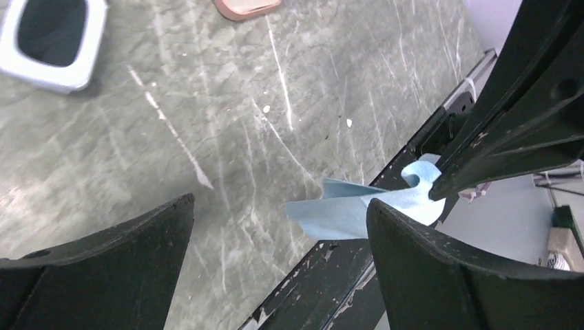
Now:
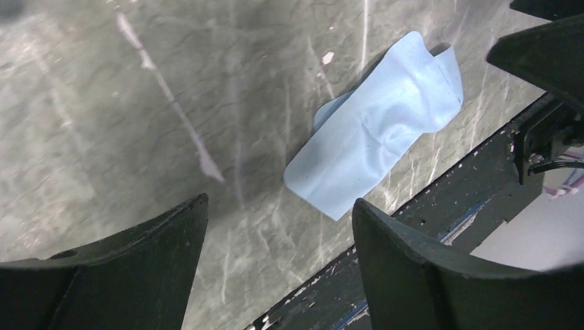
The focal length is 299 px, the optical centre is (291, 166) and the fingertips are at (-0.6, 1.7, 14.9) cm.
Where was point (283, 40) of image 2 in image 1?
[237, 100]
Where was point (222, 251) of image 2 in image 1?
[218, 244]
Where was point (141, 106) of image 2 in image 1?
[159, 141]
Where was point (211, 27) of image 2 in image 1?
[195, 95]
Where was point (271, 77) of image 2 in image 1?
[234, 121]
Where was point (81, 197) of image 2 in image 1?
[122, 200]
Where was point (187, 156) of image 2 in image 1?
[188, 171]
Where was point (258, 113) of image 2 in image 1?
[229, 143]
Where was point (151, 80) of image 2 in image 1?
[164, 125]
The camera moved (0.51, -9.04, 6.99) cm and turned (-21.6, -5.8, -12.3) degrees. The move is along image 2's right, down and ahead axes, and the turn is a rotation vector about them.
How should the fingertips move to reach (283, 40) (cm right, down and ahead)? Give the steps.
Match in image 1: (237, 100)
Lens distortion: small
Corrected for the turn = (237, 100) rotated by (21.6, 5.8, 12.3) degrees = (292, -43)
Parallax in y = -43 − 40 = -83 px
Pixels from centre = -43 − 166 = -209 px
Depth = (focal length × move down − pixels from centre × move ahead) / parallax = (299 × (-9.04) − (-209) × 6.99) / (-83) = (-2702.96 − (-1460.91)) / (-83) = -1242.05 / (-83) = 15.0 cm
Right of the camera = (x − centre x) × depth / focal length = (283 − 291) × 15.0 / 299 = -0.4 cm
Down from the camera = (y − centre y) × depth / focal length = (40 − 166) × 15.0 / 299 = -6.3 cm
From the fingertips = (right, down, depth) − fingertips = (-0.4, -6.3, 15.0) − (-0.6, 1.7, 14.9) = (0.2, -8.0, 0.1) cm
Between the fingers? no
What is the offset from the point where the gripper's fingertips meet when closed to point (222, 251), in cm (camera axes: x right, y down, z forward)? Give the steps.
Match in image 1: (218, 244)
Lens distortion: small
Corrected for the turn = (218, 244) rotated by (21.6, 5.8, 12.3) degrees = (248, 116)
Parallax in y = 116 − 251 = -135 px
Pixels from centre = 116 − 166 = -50 px
Depth = (focal length × move down − pixels from centre × move ahead) / parallax = (299 × (-9.04) − (-50) × 6.99) / (-135) = (-2702.96 − (-349.5)) / (-135) = -2353.46 / (-135) = 17.4 cm
Right of the camera = (x − centre x) × depth / focal length = (222 − 291) × 17.4 / 299 = -4.0 cm
Down from the camera = (y − centre y) × depth / focal length = (251 − 166) × 17.4 / 299 = 4.9 cm
From the fingertips = (right, down, depth) − fingertips = (-4.0, 4.9, 17.4) − (-0.6, 1.7, 14.9) = (-3.4, 3.2, 2.5) cm
Between the fingers? no
